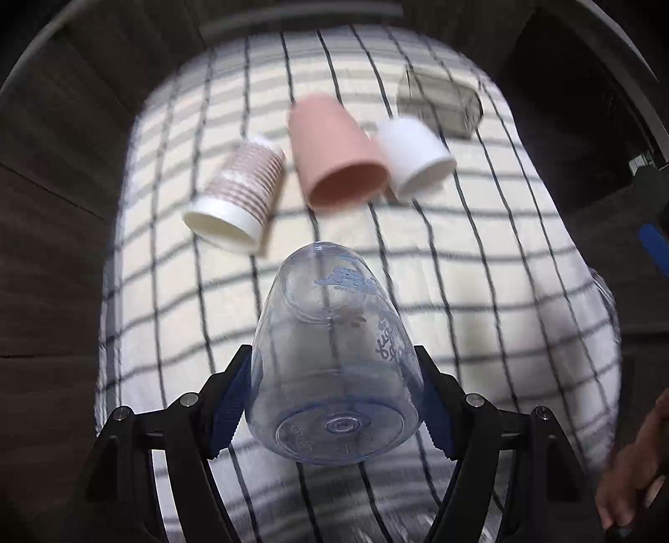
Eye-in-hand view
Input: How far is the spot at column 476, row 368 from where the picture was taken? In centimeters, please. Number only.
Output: 21.5
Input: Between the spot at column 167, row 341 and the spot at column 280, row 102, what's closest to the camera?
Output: spot at column 167, row 341
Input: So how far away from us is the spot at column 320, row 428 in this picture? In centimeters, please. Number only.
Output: 7.1
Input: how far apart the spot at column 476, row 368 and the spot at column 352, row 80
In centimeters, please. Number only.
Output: 37.8
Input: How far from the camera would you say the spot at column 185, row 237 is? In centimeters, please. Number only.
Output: 23.4
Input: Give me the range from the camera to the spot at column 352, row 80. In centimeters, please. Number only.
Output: 26.4
